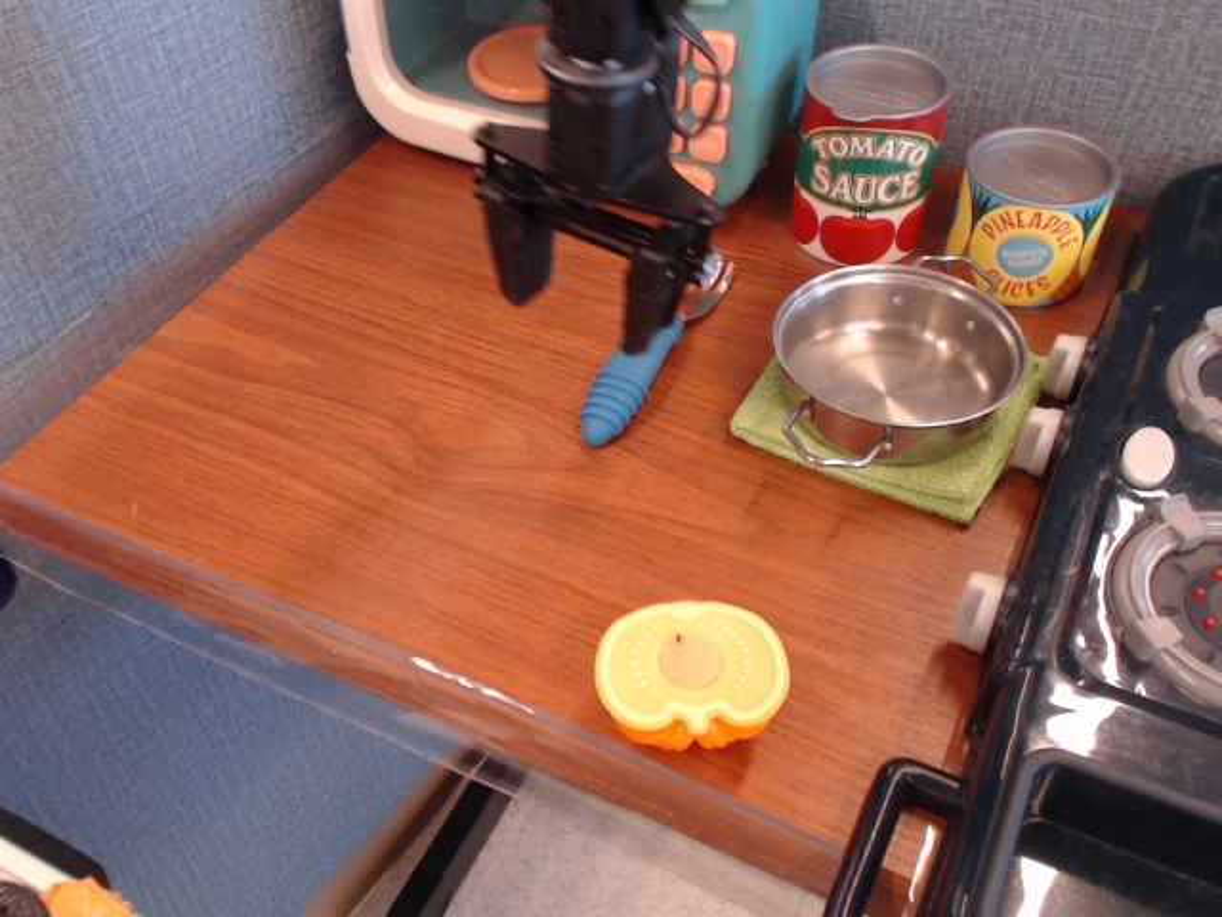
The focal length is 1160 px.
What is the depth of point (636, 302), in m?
0.420
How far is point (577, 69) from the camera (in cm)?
36.8
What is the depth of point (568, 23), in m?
0.365
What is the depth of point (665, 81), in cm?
39.9
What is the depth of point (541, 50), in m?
0.376
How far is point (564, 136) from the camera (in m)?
0.395
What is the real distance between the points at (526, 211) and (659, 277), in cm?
6.1
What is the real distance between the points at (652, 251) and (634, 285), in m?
0.017
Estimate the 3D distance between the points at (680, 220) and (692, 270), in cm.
2.1
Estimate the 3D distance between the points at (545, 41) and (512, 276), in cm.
9.6
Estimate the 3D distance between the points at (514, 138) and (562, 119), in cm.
3.8
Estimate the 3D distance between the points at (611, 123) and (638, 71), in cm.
1.9
